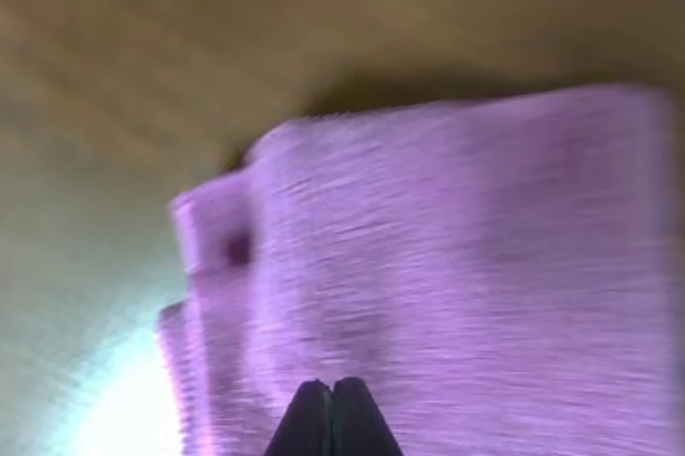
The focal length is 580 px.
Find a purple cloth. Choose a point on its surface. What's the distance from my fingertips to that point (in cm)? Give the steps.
Where the fingertips would meet: at (322, 423), depth: about 9.5 cm
Purple cloth: at (430, 247), depth: about 18.7 cm
Ahead = object depth - fingertip depth = 18.7 - 9.5 = 9.2 cm
Right of the fingertips: about 3.4 cm
Down from the fingertips: about -2.3 cm
Total distance = sqrt(ahead^2 + right^2 + down^2) = sqrt(9.2^2 + 3.4^2 + (-2.3)^2) = 10.1 cm
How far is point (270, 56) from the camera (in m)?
0.195
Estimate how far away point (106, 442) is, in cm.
21.4
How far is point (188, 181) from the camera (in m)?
0.202
